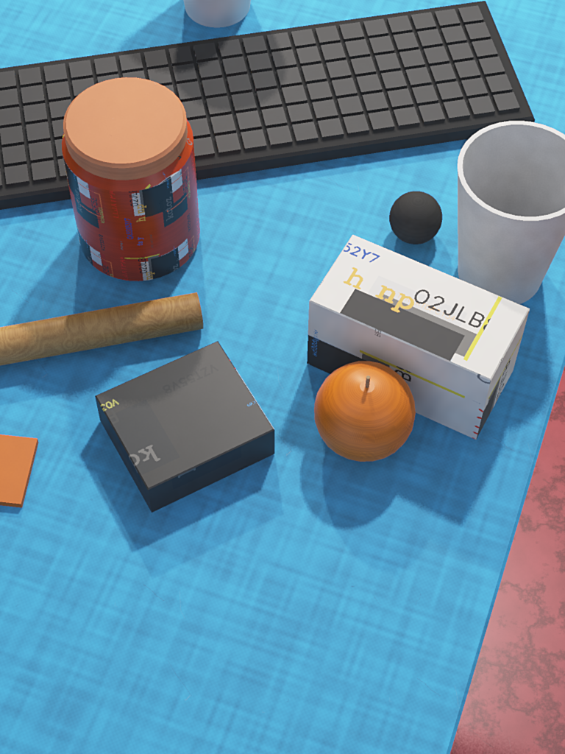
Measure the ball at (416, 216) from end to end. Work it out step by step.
True span ≈ 3.6 cm
Edges: (397, 236), (434, 198)
Span in pixels = sqrt((434 - 397)^2 + (236 - 198)^2) = 53 px
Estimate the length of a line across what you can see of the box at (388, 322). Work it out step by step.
True span ≈ 13.6 cm
Edges: (316, 290), (508, 376)
Span in pixels = sqrt((508 - 316)^2 + (376 - 290)^2) = 210 px
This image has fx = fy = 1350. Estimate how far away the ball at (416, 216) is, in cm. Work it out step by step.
Depth = focal length * true span / span in pixels = 1350 * 3.6 / 53 = 91.7 cm
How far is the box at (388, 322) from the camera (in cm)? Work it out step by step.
Depth = focal length * true span / span in pixels = 1350 * 13.6 / 210 = 87.4 cm
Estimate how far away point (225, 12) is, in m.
1.046
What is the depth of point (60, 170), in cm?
95.5
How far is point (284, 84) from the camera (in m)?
1.002
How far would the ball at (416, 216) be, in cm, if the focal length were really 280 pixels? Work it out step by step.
Depth = focal length * true span / span in pixels = 280 * 3.6 / 53 = 19.0 cm
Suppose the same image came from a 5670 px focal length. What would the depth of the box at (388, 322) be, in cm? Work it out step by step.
Depth = focal length * true span / span in pixels = 5670 * 13.6 / 210 = 367.2 cm
